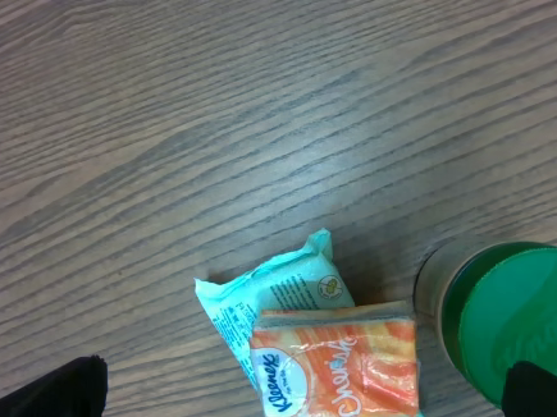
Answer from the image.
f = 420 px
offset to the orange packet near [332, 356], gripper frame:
right: 0.4 inches, down: 2.0 inches and forward: 2.6 inches
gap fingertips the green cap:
4.1 inches
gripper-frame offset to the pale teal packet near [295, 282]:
left: 0.3 inches, down: 1.5 inches and forward: 4.2 inches
